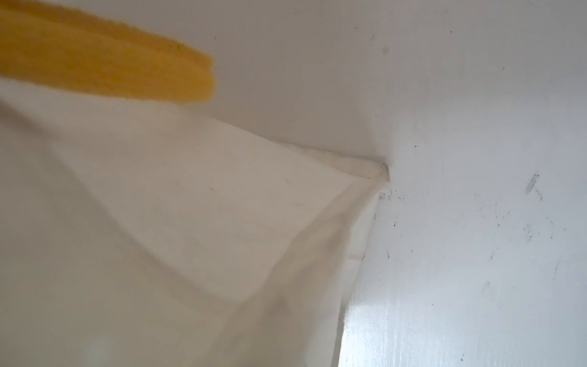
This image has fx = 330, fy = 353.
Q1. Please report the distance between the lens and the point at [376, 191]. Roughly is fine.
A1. 0.25 m

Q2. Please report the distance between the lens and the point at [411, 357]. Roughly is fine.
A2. 0.25 m

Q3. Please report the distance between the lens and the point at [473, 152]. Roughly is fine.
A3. 0.24 m

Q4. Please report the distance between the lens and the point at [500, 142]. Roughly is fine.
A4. 0.24 m

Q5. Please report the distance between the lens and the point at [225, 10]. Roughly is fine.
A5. 0.27 m

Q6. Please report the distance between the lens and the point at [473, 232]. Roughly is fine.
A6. 0.24 m

